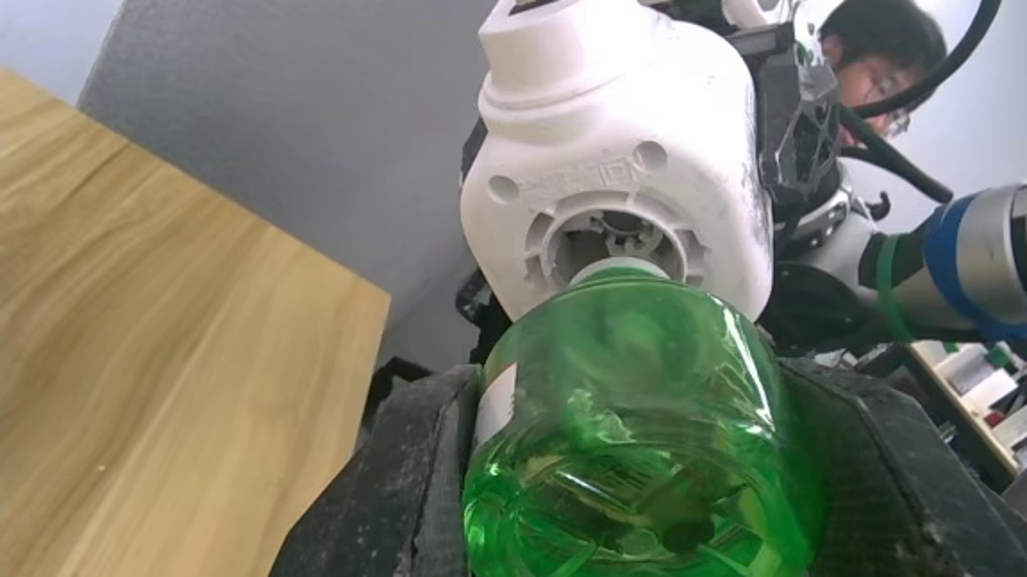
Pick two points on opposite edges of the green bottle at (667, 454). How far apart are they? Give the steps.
Real size ≈ 3.6 cm
Endpoints: (474, 454), (797, 454)
Size in the image = 797 - 474 = 323 px
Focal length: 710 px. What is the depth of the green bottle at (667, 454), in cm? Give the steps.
Distance = focal length × real size / size in the image = 710 × 3.6 / 323 = 7.9 cm
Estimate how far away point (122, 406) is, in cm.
33.7
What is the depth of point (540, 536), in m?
0.08
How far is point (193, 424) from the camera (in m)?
0.35
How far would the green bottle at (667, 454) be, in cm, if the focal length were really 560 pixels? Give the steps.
Distance = focal length × real size / size in the image = 560 × 3.6 / 323 = 6.2 cm
